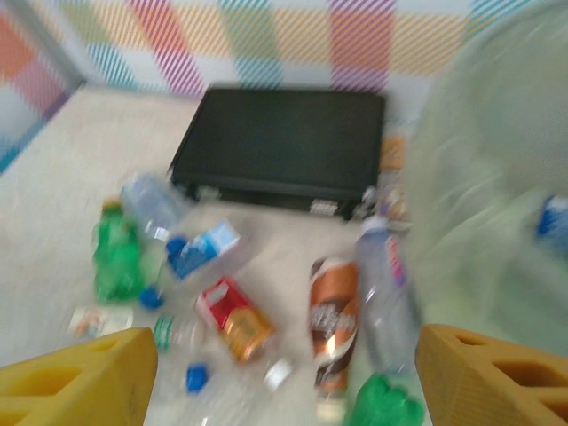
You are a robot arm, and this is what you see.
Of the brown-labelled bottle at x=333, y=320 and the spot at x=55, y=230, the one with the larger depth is the spot at x=55, y=230.
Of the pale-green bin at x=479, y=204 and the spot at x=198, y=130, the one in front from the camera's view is the pale-green bin at x=479, y=204.
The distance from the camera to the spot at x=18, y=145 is 0.727 m.
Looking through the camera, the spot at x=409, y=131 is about 0.560 m away.
